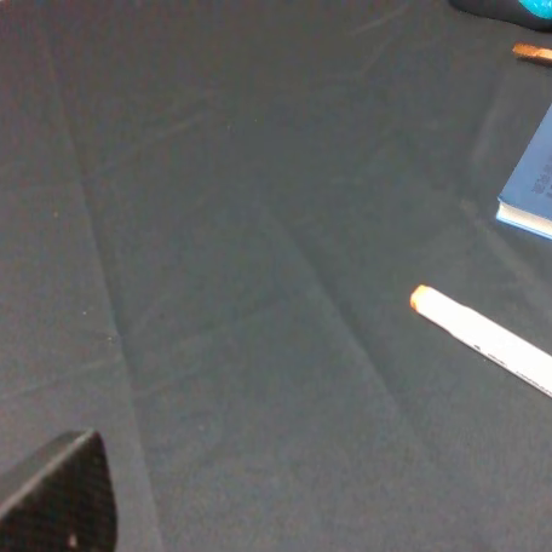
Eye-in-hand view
left or right to line up w/ the pen at (544, 377)?
Answer:
My answer: right.
What's the approach-axis offset to the pen at (544, 377) from the fingertips?
Answer:
9.1 inches ahead.
